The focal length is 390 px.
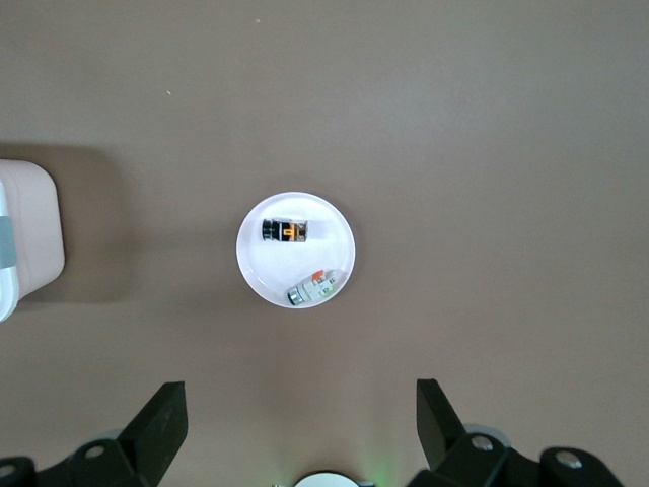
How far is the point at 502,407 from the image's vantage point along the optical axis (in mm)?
669

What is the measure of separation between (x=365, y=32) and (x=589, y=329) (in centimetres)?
58.2

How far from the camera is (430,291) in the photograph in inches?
24.84

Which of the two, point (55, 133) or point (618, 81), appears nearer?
point (618, 81)

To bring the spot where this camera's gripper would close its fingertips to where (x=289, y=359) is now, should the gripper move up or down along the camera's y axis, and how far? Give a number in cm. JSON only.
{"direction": "down", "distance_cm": 13.4}

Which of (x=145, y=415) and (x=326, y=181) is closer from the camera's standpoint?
(x=145, y=415)

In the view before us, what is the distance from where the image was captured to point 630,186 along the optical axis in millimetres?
585

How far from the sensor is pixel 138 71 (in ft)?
1.896

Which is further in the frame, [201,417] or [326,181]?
[201,417]

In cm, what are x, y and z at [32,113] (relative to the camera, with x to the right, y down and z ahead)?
(-45.0, -20.3, 59.6)

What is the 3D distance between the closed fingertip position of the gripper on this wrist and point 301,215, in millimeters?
459

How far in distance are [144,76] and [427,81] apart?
1.369 ft

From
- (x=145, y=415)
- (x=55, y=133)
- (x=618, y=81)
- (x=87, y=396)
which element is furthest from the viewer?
(x=87, y=396)

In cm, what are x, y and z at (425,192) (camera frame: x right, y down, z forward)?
(15.1, -8.1, 59.9)

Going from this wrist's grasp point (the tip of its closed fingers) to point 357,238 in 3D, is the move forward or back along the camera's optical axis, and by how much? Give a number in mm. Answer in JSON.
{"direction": "forward", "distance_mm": 454}

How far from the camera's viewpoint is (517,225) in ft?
1.980

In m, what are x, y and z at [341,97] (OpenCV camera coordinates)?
(0.022, -0.216, 0.575)

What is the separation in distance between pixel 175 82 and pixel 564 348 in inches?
29.31

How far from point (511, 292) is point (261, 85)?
1.653ft

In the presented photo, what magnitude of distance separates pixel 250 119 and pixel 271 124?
31mm

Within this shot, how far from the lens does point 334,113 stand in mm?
580

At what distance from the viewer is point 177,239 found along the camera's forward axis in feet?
2.066

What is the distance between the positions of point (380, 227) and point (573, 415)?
470 millimetres

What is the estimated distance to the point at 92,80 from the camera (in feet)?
1.912

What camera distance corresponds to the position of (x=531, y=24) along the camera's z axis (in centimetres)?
54.4

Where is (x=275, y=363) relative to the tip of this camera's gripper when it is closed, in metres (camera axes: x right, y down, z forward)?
(-0.076, 0.142, 0.504)

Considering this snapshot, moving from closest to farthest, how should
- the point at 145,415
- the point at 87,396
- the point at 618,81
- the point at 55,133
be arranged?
the point at 145,415
the point at 618,81
the point at 55,133
the point at 87,396
